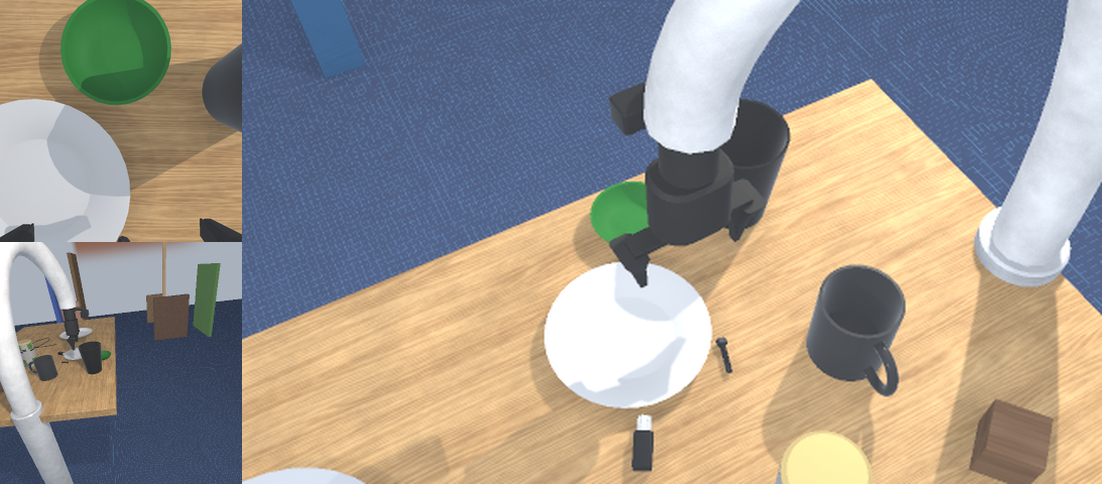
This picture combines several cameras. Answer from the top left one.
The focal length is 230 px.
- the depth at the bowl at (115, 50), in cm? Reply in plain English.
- From the viewpoint of this photo, the bowl at (115, 50) is 19.3 centimetres away.
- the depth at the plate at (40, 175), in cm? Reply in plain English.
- From the viewpoint of this photo, the plate at (40, 175) is 19.9 centimetres away.
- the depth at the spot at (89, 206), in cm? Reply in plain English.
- From the viewpoint of this photo, the spot at (89, 206) is 20.1 centimetres away.
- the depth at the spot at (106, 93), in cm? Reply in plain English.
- From the viewpoint of this photo, the spot at (106, 93) is 18.7 centimetres away.
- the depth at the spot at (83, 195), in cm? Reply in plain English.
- From the viewpoint of this photo, the spot at (83, 195) is 20.1 centimetres away.
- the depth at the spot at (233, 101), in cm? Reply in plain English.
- From the viewpoint of this photo, the spot at (233, 101) is 13.5 centimetres away.
